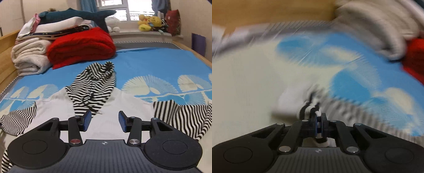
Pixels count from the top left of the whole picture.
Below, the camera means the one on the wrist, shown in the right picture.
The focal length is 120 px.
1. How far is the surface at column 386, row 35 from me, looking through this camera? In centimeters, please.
Somewhere near 50.4 centimeters.
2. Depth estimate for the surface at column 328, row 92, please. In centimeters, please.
The camera is 24.1 centimeters from the surface at column 328, row 92.
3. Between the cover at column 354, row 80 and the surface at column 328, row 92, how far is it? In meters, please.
Around 0.095 meters.
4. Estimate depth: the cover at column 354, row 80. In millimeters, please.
The depth is 294 millimeters.
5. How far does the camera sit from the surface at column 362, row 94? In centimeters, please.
Looks like 26.2 centimeters.
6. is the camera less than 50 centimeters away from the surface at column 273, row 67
Yes.
